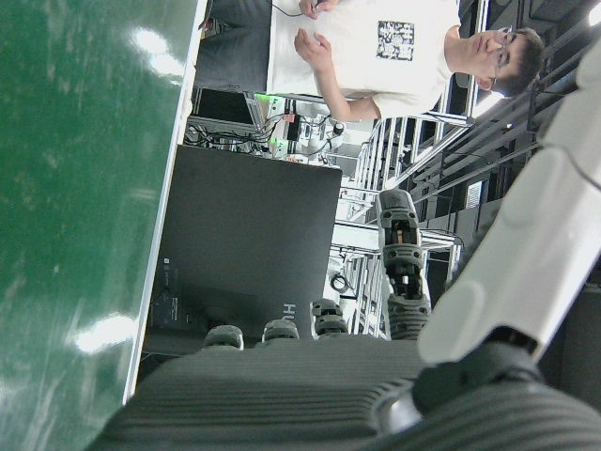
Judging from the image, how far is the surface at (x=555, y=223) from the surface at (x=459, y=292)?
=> 2 cm
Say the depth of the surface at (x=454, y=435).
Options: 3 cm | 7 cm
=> 7 cm
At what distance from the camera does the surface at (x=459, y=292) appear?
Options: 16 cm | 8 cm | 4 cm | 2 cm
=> 8 cm
